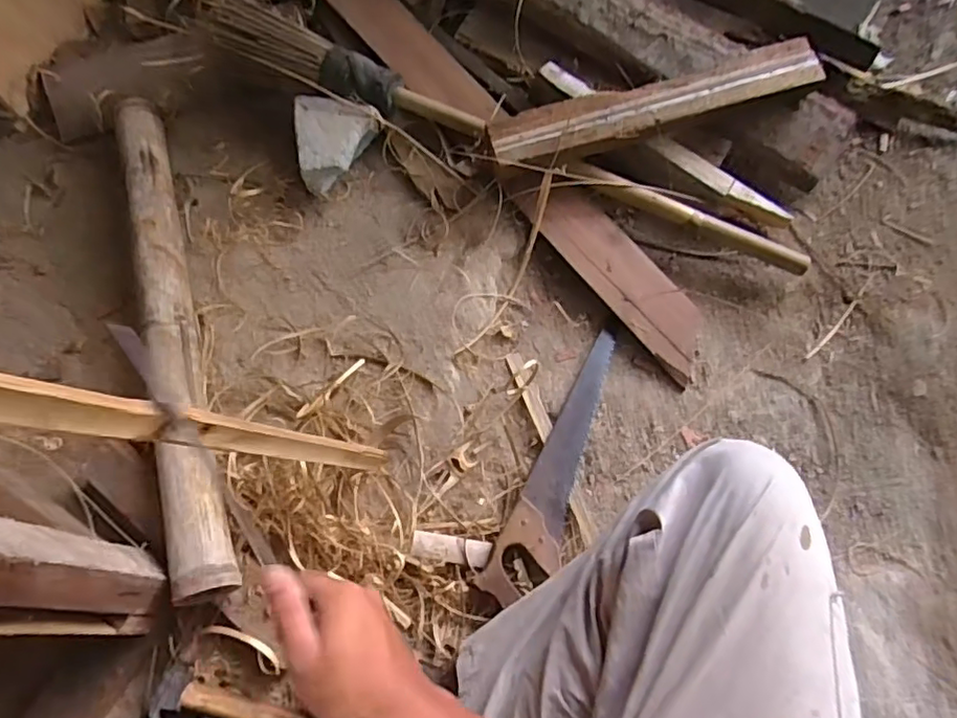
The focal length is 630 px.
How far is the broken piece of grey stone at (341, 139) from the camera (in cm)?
88.7
